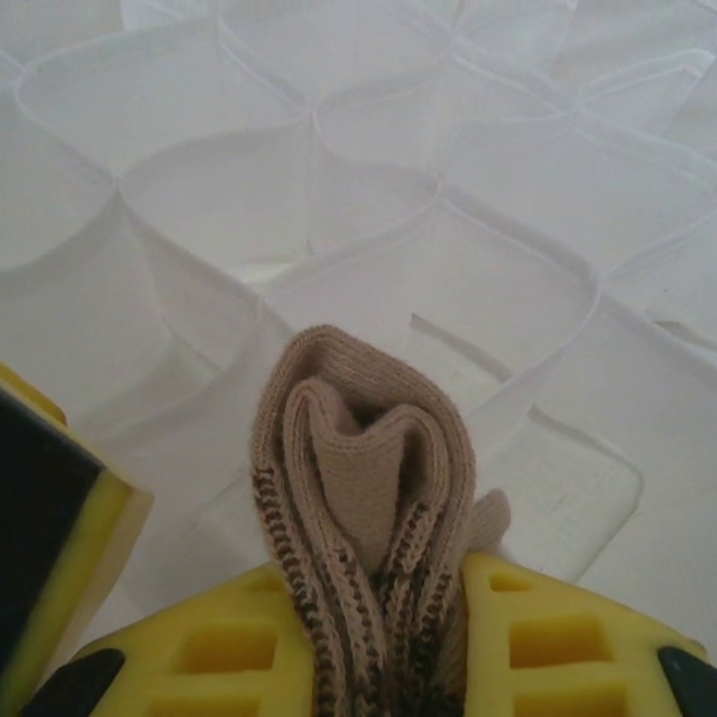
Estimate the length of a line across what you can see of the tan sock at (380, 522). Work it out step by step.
Physical span ~ 2.6 cm
Edge pixels: (274, 554), (473, 495)
Span in pixels = sqrt((473 - 274)**2 + (554 - 495)**2) = 208 px
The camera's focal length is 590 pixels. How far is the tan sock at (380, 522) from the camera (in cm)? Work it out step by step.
Depth = focal length * physical span / span in pixels = 590 * 2.6 / 208 = 7.4 cm
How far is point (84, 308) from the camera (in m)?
0.198
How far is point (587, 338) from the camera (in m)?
0.201
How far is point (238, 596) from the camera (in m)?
0.076
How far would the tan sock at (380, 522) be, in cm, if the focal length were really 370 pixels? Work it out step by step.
Depth = focal length * physical span / span in pixels = 370 * 2.6 / 208 = 4.6 cm
